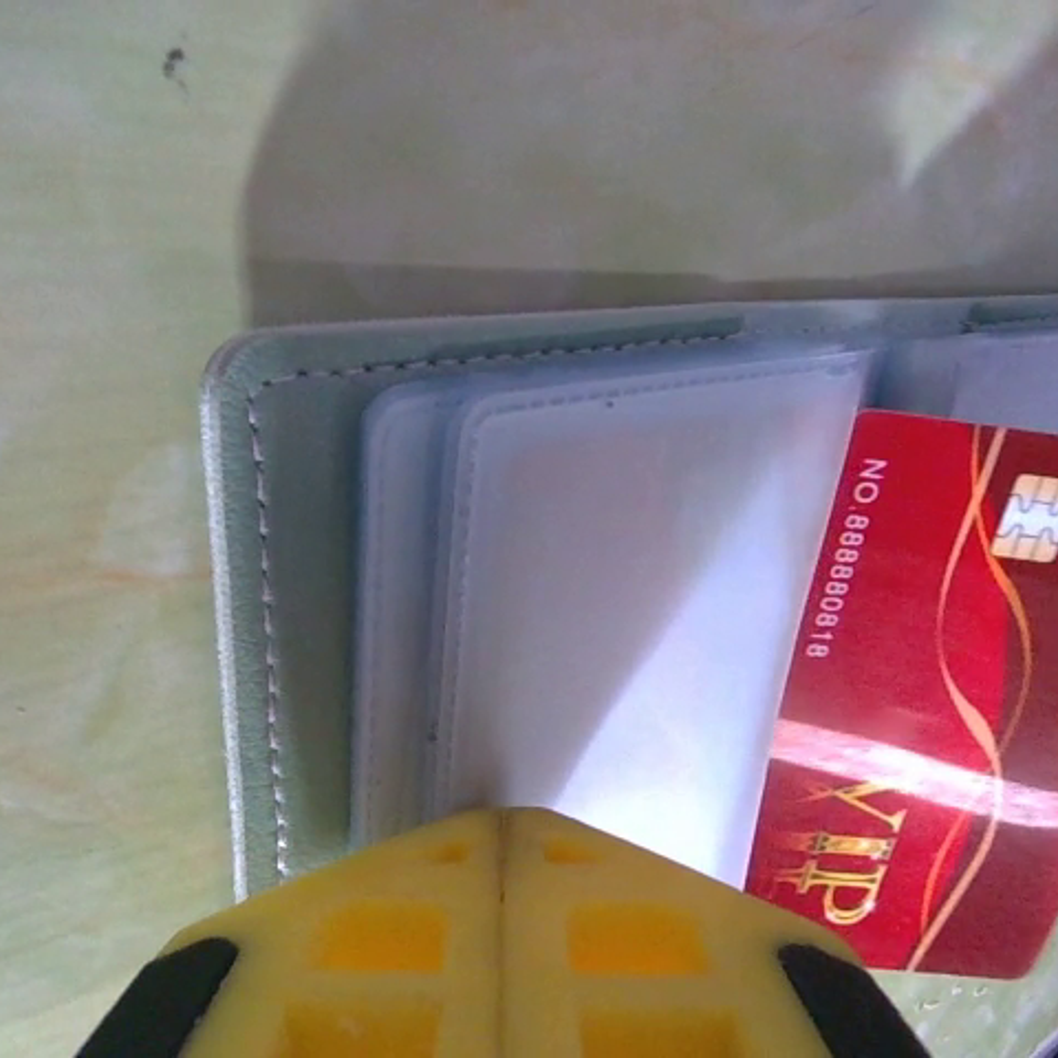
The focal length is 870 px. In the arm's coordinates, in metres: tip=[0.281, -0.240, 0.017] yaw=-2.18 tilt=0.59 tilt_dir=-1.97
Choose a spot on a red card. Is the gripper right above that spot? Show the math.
Red card: at (977, 664)
Where the gripper would land: (501, 799)
Gap right in the image ≈ 0.063 m
Gap up in the image ≈ 0.006 m
Image right, in the arm's axes = (cos(yaw), sin(yaw)) = (cos(-2.18), sin(-2.18)) = (-0.572, -0.820)
Image up, in the arm's axes = (-sin(yaw), cos(yaw)) = (0.820, -0.572)
Move = gap right × image right + gap up × image up = 0.063 × (-0.572, -0.820) + 0.006 × (0.820, -0.572) = (-0.031, -0.055) m
Target = tip + move = (0.281, -0.240) + (-0.031, -0.055) = (0.250, -0.295) m
Length of the move = √((-0.031)² + (-0.055)²) = 0.063 m
Lined up (within 0.02 m)? 0.063 ≥ 0.02, so no
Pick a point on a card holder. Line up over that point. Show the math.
Card holder: at (245, 640)
Where the gripper would land: (501, 799)
Gap right in the image ≈ -0.024 m
Gap up in the image ≈ 0.025 m
Image right, in the arm's axes = (cos(yaw), sin(yaw)) = (cos(-2.18), sin(-2.18)) = (-0.572, -0.820)
Image up, in the arm's axes = (-sin(yaw), cos(yaw)) = (0.820, -0.572)
Move = gap right × image right + gap up × image up = -0.024 × (-0.572, -0.820) + 0.025 × (0.820, -0.572) = (0.034, 0.005) m
Target = tip + move = (0.281, -0.240) + (0.034, 0.005) = (0.315, -0.235) m
Length of the move = √(0.034² + 0.005²) = 0.034 m
Lined up already (within 0.02 m)? 0.034 ≥ 0.02, so no
